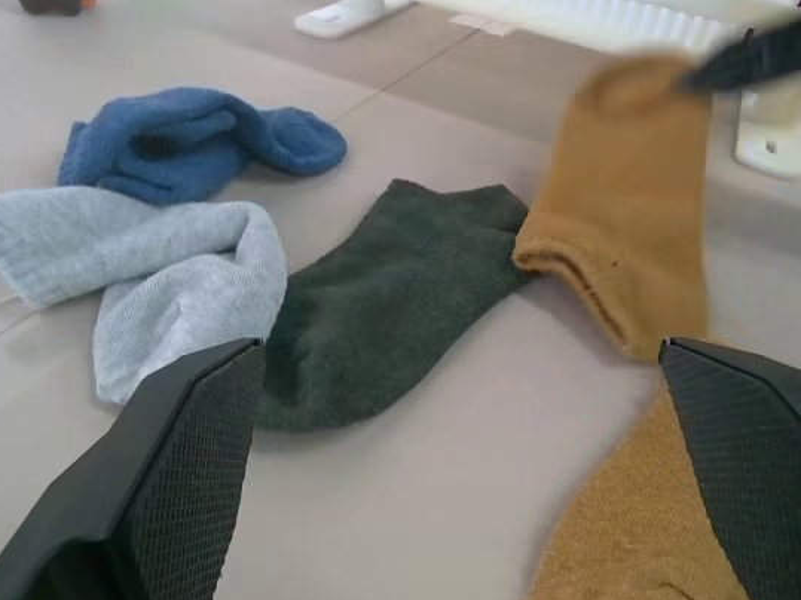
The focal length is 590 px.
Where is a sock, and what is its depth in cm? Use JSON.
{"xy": [614, 219], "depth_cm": 28.0}
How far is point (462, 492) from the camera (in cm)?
19.5
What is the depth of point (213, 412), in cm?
7.9
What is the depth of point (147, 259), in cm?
25.0
